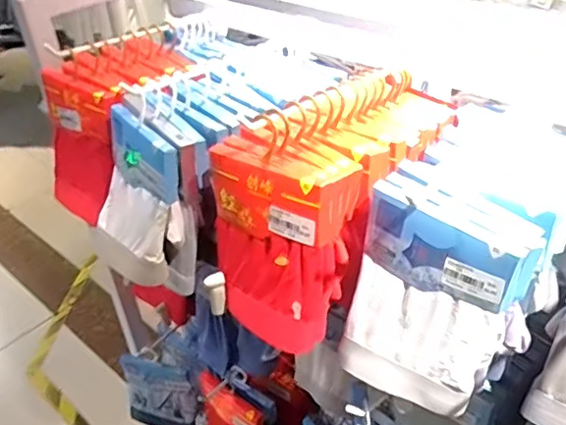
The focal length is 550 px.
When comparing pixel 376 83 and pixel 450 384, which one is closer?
pixel 450 384

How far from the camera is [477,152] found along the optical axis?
501 millimetres

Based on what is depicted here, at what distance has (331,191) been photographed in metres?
0.442

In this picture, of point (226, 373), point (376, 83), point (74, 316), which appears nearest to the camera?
point (376, 83)

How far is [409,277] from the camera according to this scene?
44.8 cm

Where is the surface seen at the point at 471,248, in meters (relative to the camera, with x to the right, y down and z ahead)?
(0.137, 0.026, 0.398)

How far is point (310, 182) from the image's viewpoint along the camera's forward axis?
1.429 ft

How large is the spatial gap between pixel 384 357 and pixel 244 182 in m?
0.199

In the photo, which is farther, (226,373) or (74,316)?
(74,316)

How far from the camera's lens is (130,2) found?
1.832 m

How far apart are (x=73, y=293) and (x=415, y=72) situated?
2.245m

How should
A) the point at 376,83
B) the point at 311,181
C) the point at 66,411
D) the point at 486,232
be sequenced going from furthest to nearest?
the point at 66,411 > the point at 376,83 > the point at 311,181 > the point at 486,232

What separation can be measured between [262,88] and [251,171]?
21.3 cm

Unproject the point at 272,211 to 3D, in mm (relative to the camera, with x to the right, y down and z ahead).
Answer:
(-9, -1, 466)

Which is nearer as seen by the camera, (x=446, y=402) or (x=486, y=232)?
(x=486, y=232)

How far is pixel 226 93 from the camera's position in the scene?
62.8 cm

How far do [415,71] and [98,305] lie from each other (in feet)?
7.111

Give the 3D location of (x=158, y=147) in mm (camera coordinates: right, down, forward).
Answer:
(-119, -62, 526)

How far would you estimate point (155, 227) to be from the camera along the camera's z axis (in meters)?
0.579

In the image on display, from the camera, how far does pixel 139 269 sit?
0.619m

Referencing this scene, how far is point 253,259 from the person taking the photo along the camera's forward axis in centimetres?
50.7

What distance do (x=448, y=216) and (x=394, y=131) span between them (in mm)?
174

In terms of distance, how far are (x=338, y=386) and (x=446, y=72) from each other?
1.740 ft
